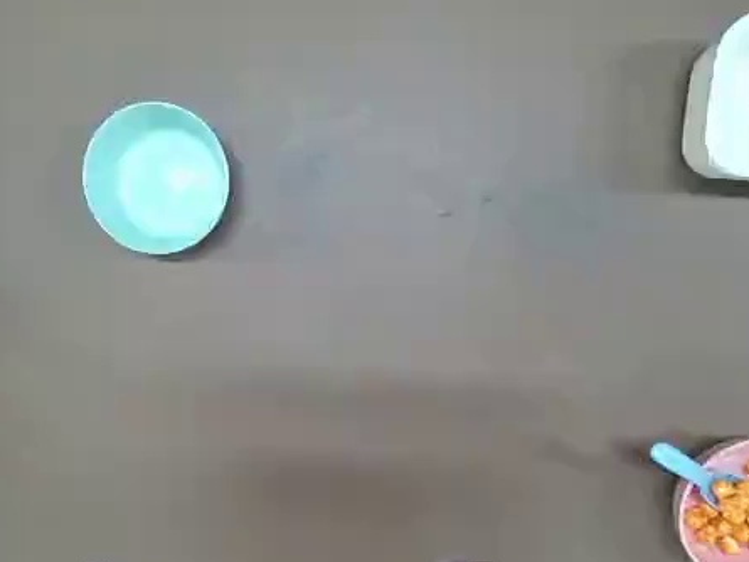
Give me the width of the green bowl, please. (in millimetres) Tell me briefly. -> Best guess: 119 mm.
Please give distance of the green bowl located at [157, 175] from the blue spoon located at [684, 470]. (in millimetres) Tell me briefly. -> Best guess: 502 mm.
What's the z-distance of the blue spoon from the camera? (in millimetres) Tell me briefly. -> The blue spoon sits about 518 mm away.
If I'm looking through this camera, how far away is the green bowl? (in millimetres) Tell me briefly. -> Depth: 563 mm.
